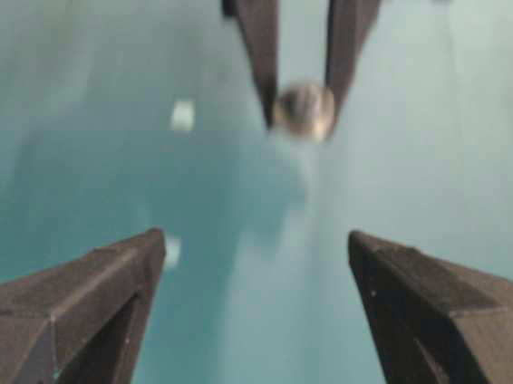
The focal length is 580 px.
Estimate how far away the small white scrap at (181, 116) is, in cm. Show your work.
Actual span ≈ 1.3 cm
Opposite edges: (171, 116), (194, 116)
Span in pixels = 194 - 171 = 23 px
Depth = focal length * actual span / span in pixels = 580 * 1.3 / 23 = 32.8 cm
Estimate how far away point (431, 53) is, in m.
0.42
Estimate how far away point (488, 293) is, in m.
0.09
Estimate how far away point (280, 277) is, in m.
0.32
